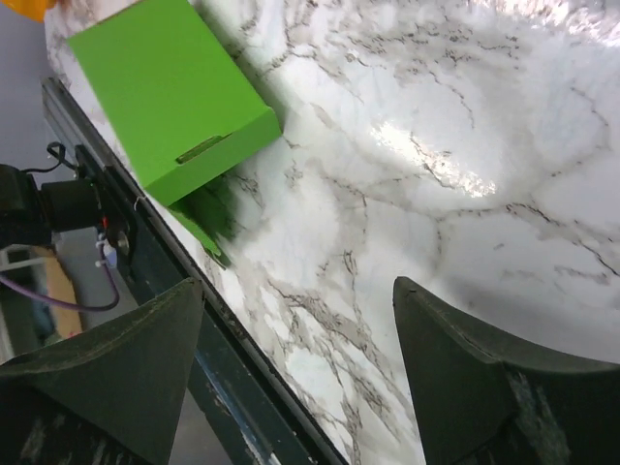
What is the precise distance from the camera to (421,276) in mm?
175

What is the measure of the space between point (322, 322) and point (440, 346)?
145 millimetres

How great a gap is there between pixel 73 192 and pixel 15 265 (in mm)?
2405

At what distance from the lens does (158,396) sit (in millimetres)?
103

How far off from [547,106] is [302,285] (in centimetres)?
16.0

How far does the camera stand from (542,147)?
12.9cm

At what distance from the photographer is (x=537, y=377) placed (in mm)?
53

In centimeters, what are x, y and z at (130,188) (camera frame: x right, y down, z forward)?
(-20.9, -5.3, 43.3)

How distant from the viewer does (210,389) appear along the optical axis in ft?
1.204

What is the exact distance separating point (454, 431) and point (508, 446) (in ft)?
0.065

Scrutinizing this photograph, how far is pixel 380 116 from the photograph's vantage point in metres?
0.174

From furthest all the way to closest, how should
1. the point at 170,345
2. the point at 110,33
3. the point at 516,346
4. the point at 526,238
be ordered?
the point at 110,33
the point at 526,238
the point at 170,345
the point at 516,346

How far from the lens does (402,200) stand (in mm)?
174

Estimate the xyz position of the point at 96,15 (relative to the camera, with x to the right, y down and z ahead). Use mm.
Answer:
(-228, -230, 396)

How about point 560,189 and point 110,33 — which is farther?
point 110,33

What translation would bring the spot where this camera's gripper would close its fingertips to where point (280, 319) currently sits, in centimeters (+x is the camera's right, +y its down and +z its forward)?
(-1.6, 3.9, 11.6)

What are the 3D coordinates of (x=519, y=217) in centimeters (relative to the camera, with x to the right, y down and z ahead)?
(7.6, -0.6, 13.9)

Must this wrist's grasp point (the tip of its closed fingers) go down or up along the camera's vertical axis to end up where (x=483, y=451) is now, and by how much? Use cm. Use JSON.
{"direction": "down", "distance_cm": 2.3}

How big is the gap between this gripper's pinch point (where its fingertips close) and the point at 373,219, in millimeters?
60

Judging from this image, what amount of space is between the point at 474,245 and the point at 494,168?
32 mm

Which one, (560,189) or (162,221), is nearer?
(560,189)

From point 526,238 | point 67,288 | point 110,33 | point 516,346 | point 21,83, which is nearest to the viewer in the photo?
point 516,346

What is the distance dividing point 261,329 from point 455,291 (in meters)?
0.166

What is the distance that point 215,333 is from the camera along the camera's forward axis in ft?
1.125

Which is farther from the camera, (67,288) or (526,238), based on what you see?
(67,288)

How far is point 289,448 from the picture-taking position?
0.968ft

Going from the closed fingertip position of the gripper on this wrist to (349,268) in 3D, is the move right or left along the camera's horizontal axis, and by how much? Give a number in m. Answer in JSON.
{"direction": "right", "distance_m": 0.026}
